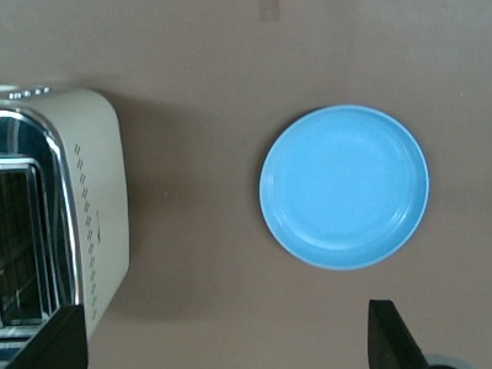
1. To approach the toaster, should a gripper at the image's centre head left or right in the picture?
Left.
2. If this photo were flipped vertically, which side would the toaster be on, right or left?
Left.
